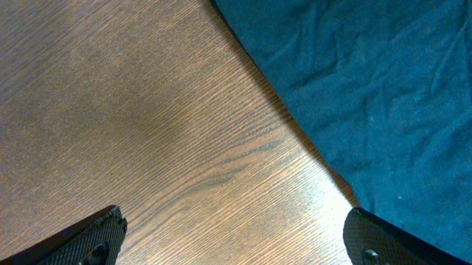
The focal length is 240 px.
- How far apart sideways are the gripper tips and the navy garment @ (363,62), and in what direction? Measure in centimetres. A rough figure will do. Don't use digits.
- Right ten centimetres
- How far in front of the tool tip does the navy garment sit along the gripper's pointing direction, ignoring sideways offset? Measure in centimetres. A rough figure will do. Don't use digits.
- Twelve centimetres
